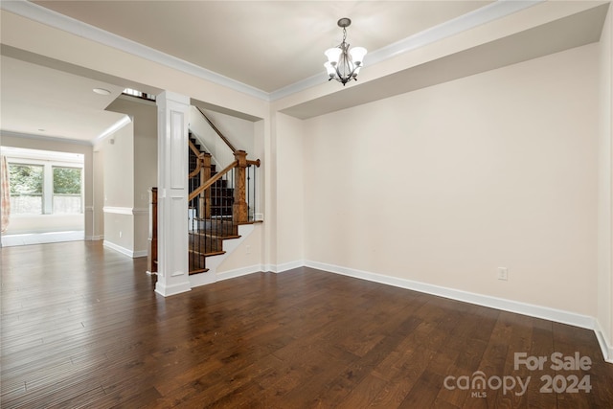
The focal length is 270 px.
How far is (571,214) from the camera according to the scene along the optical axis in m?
2.53

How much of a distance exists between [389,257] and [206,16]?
3.48 m

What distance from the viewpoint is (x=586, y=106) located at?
2.45 metres

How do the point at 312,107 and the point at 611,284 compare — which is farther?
the point at 312,107

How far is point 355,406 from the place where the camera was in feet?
4.96

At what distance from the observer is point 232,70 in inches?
141

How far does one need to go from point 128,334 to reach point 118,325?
281 mm

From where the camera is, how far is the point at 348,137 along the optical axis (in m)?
4.20

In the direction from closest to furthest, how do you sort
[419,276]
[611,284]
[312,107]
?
[611,284], [419,276], [312,107]

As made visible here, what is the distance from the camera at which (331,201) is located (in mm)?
4422

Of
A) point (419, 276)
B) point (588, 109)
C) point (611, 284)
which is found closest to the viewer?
point (611, 284)

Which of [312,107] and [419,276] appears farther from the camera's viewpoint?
[312,107]

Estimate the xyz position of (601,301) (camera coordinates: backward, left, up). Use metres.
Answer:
(-2.22, -2.44, -0.80)

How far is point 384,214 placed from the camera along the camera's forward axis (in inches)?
150

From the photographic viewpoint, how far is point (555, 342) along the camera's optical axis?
2211 millimetres

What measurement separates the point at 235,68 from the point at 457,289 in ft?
12.8

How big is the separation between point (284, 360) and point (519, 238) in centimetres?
262

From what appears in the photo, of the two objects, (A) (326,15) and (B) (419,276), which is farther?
(B) (419,276)

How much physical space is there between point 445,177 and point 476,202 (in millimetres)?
438

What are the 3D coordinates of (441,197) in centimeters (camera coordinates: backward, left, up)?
(-329, -164, 8)

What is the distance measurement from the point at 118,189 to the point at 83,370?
5.63 metres

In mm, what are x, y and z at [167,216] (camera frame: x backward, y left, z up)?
(-3322, 1717, -153)

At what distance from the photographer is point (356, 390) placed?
5.41 feet
